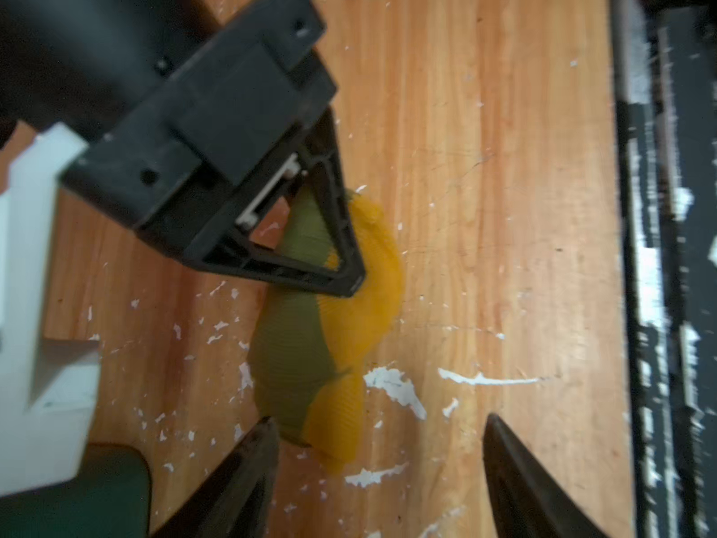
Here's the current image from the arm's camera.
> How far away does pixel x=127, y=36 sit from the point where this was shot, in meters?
0.07m
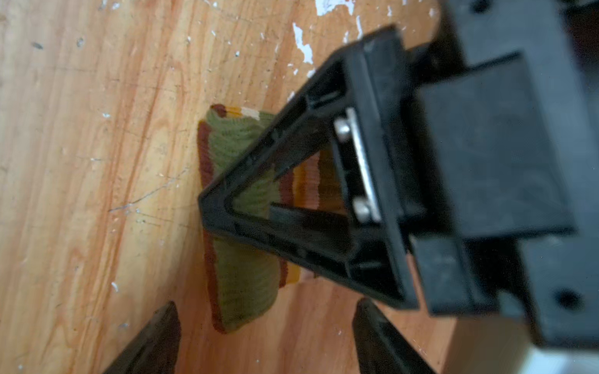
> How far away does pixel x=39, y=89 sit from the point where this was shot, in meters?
0.08m
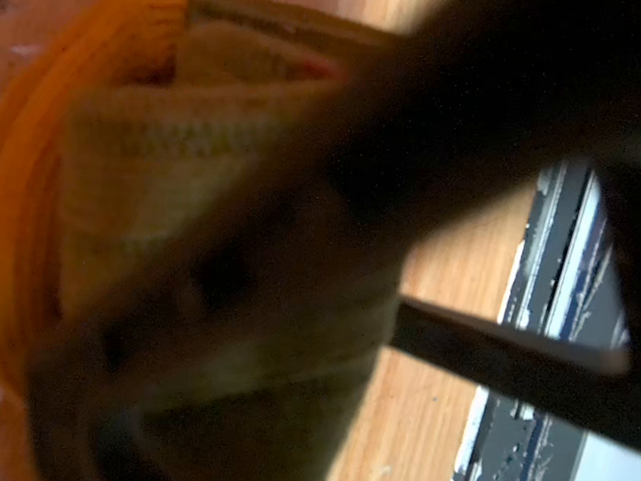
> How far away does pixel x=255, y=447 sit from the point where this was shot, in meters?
0.07m
